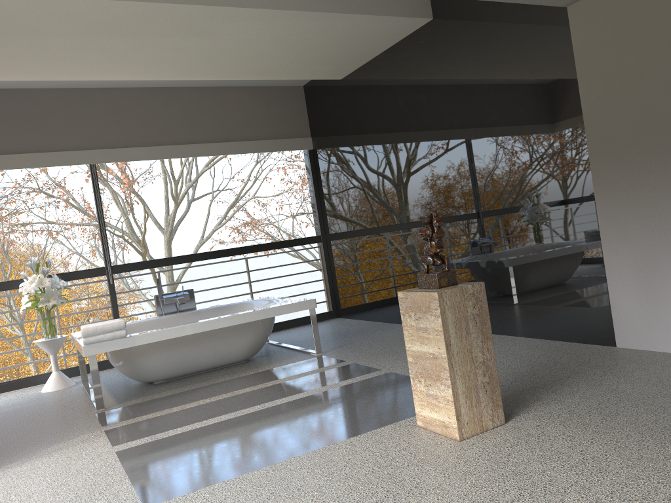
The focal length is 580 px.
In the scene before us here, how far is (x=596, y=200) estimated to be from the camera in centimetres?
390

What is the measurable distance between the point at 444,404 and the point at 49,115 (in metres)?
5.22

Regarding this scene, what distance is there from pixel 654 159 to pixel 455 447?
2187 millimetres

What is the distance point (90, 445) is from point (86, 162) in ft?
11.7

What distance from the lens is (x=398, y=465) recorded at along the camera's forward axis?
98.6 inches

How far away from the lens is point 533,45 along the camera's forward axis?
13.7ft

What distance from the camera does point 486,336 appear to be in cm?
278

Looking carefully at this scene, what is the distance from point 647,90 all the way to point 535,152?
93 cm

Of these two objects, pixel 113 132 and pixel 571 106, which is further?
pixel 113 132

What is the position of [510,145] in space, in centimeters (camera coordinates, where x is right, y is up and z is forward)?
(135, 78, 451)

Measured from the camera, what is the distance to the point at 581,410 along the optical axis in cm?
283

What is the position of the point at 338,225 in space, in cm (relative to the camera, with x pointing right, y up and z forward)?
(4, 25, 710)

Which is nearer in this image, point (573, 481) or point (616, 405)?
point (573, 481)

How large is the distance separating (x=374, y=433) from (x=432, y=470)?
0.58m

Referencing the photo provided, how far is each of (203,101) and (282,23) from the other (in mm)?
2389

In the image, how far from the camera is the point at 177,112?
6.64m

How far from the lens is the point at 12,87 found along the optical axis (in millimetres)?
5840

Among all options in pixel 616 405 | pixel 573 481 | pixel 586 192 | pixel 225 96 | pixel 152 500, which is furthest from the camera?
pixel 225 96

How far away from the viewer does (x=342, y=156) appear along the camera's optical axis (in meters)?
6.79

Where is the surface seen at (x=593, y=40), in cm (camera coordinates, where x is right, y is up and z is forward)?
(167, 133, 376)

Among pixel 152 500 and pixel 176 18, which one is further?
pixel 176 18

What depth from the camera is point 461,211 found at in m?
5.10

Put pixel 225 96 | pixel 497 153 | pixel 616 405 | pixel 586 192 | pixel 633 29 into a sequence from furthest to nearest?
pixel 225 96 → pixel 497 153 → pixel 586 192 → pixel 633 29 → pixel 616 405
